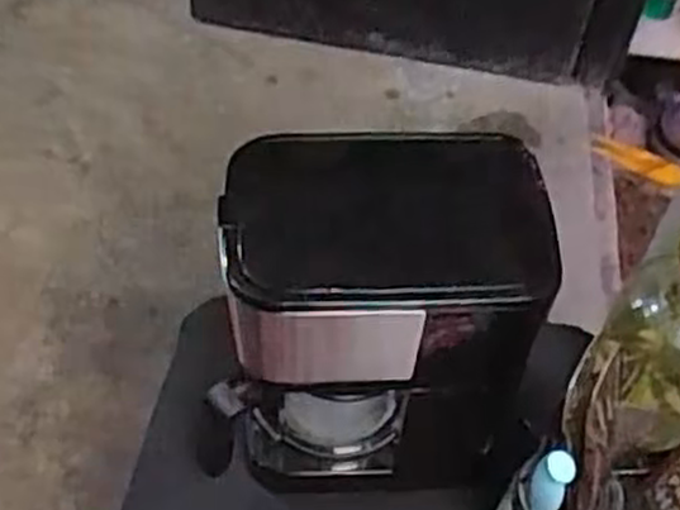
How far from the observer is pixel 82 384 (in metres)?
1.644

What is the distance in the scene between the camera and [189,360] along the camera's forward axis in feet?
2.589

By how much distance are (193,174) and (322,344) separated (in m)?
1.372

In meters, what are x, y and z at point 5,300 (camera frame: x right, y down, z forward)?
(-0.593, 0.084, 1.741)

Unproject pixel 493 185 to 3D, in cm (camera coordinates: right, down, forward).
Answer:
(10.1, -4.5, 64.1)

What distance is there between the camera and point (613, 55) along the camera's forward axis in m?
2.390

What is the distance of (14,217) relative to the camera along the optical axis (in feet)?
6.054

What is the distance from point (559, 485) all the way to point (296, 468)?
0.234m

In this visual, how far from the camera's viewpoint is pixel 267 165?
0.642 metres

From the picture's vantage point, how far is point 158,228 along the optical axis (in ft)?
6.165

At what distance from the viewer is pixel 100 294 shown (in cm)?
178.4

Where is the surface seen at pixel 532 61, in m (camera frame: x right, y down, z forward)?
(0.472, -0.470, 2.386)

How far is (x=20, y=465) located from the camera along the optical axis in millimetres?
1556

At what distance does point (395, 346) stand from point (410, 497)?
0.618 ft

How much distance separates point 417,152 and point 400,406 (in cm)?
19.7

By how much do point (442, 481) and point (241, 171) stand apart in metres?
0.287

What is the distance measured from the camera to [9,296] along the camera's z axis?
5.751 ft
